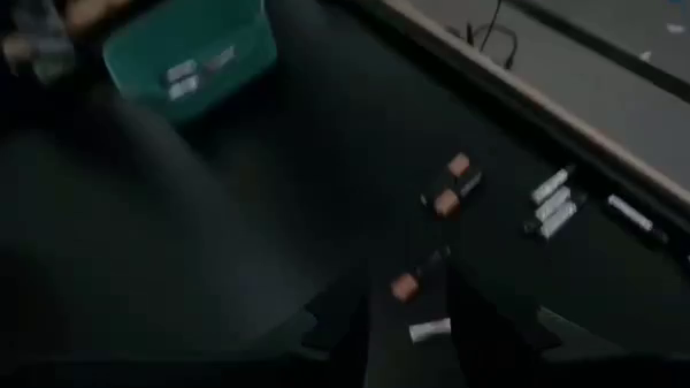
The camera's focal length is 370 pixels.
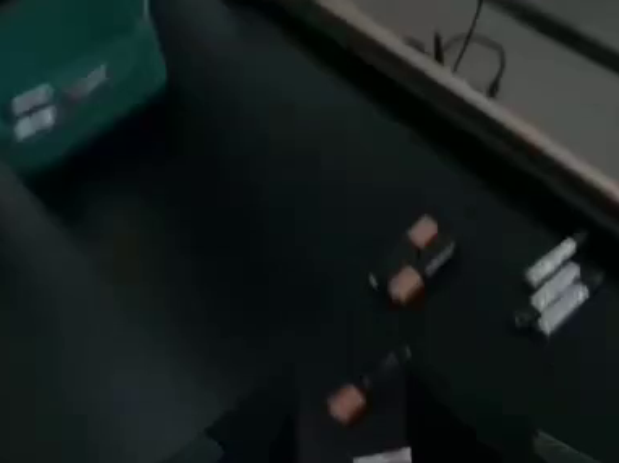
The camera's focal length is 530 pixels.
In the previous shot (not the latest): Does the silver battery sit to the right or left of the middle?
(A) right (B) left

(A) right

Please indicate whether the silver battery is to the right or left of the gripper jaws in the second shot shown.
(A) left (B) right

(B) right

